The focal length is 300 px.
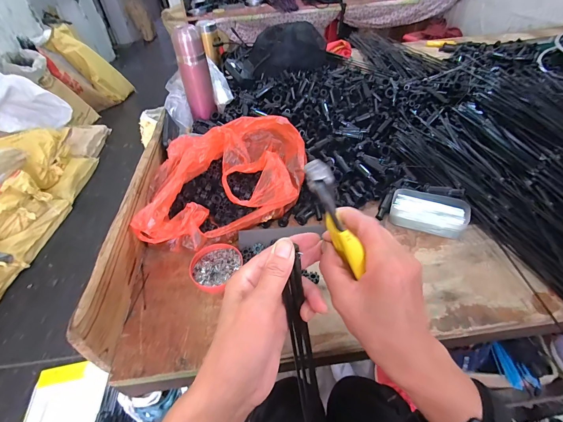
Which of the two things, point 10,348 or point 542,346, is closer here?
point 542,346

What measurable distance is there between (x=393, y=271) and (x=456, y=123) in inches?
20.77

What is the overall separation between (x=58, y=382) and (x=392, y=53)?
5.584 feet

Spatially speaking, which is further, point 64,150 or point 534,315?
point 64,150

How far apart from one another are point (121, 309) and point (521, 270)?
573mm

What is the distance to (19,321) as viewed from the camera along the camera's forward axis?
1322 mm

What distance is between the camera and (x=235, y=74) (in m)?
0.799

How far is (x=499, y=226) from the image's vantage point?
455 millimetres

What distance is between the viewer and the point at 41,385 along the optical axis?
110.5 cm

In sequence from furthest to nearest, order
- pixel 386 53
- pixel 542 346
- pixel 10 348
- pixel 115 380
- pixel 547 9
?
pixel 547 9 > pixel 10 348 > pixel 386 53 > pixel 542 346 > pixel 115 380

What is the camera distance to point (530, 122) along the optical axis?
0.528 m

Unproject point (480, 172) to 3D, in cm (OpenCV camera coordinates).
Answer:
(34.3, -6.6, 51.2)

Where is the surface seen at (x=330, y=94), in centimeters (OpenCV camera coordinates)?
(12.0, -28.4, 72.6)

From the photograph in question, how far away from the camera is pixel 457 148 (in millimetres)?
560

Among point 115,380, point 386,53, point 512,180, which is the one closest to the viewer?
point 115,380

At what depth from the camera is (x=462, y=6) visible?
2171 millimetres

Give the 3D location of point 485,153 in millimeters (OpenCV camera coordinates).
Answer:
(369, -105, 536)

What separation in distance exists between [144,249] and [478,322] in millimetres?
508

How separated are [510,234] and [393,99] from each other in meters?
0.422

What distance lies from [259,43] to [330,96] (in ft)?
0.917

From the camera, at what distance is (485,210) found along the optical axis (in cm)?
47.3

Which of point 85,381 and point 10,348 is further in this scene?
point 10,348

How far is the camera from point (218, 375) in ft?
0.661
